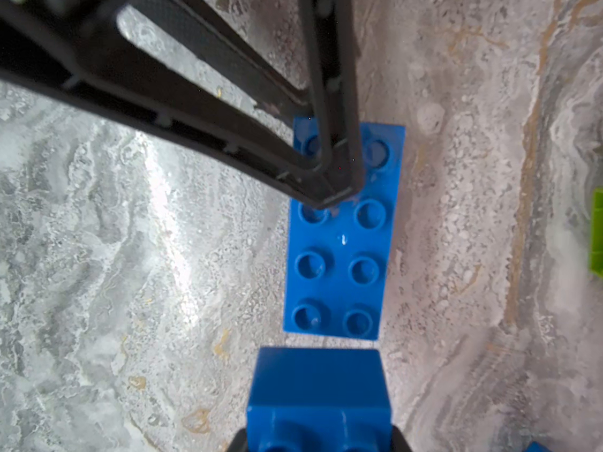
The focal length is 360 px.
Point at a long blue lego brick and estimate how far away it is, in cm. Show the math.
Position in the image: (337, 262)
Endpoints: (289, 222), (392, 235)
Span in the image = √((392 − 289)² + (235 − 222)²) = 104 px
Real span ≈ 3.1 cm
Depth = focal length × real span ÷ span in the image = 360 × 3.1 ÷ 104 = 10.7 cm
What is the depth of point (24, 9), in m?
0.051
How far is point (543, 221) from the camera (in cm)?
14.2
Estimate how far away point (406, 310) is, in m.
0.156
